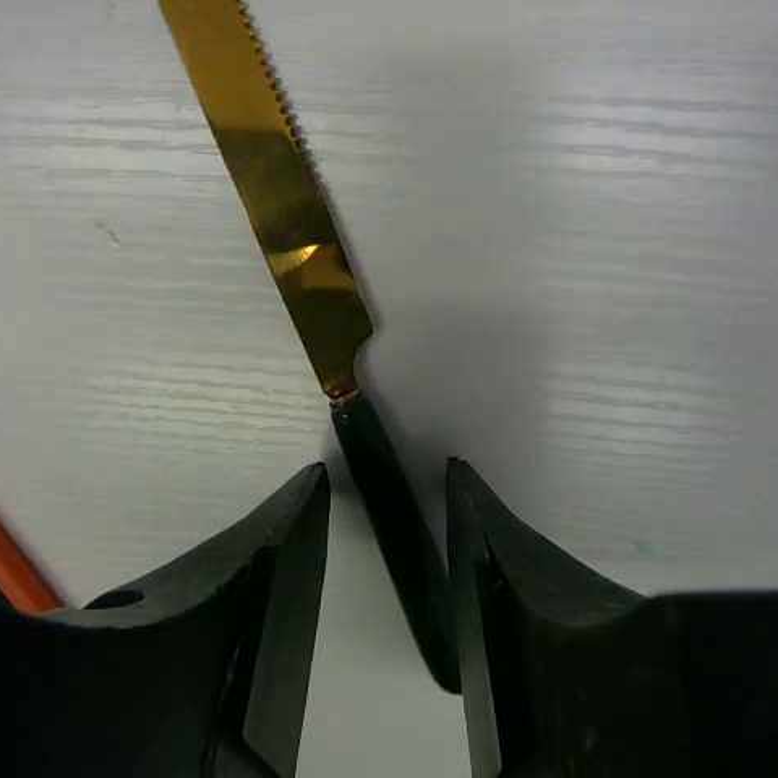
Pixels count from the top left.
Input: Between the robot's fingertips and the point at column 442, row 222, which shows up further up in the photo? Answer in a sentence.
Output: In the photo, the point at column 442, row 222 appears further up.
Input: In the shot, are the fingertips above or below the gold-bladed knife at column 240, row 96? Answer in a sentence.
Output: In the shot, the fingertips are below the gold-bladed knife at column 240, row 96.
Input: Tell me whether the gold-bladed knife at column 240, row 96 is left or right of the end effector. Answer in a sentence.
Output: With the gripper as reference, the gold-bladed knife at column 240, row 96 sits to the left.
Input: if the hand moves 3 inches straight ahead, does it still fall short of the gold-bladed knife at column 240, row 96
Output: no
